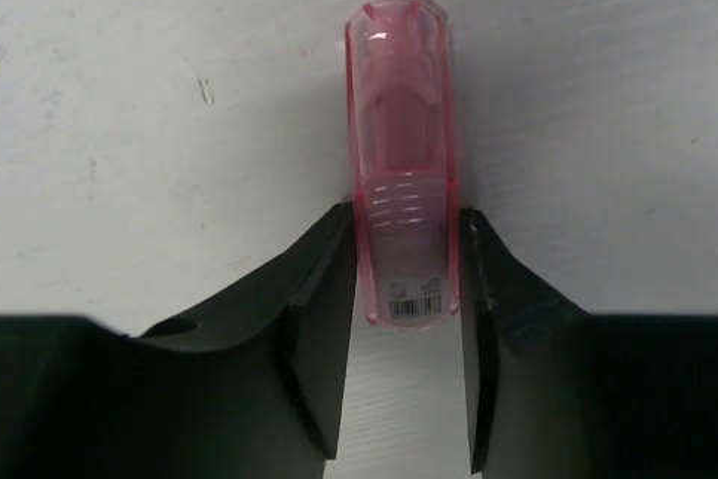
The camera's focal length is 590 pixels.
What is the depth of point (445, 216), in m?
0.137
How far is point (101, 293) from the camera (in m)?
0.167
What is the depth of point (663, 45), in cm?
12.7
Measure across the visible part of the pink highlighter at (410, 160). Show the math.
Real size ≈ 2.3 cm
Opposite edges: (354, 164), (454, 158)
Size in the image = √((454 − 354)² + (164 − 158)²) = 100 px
